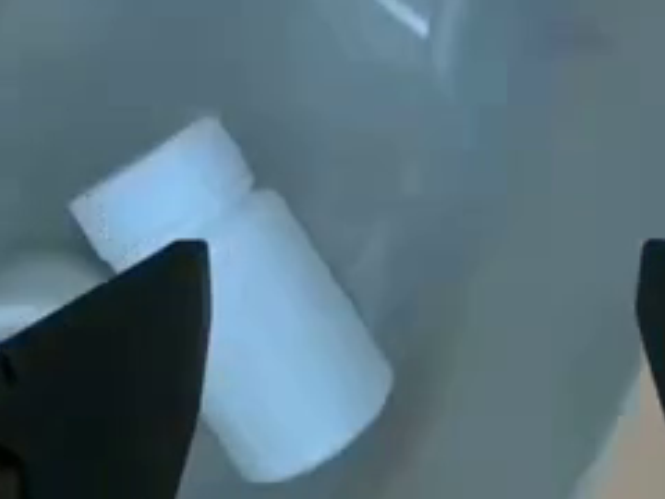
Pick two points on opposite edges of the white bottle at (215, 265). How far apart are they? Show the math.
True span ≈ 7.2 cm
Endpoints: (145, 156), (336, 452)
Span in the image = √((336 − 145)² + (452 − 156)²) = 352 px
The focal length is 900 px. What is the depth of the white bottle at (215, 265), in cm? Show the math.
Depth = focal length × true span ÷ span in the image = 900 × 7.2 ÷ 352 = 18.4 cm
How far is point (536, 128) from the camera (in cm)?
22.1
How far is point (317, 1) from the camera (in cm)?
21.0
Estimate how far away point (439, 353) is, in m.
0.220
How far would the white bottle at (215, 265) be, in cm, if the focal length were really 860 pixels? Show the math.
Depth = focal length × true span ÷ span in the image = 860 × 7.2 ÷ 352 = 17.6 cm
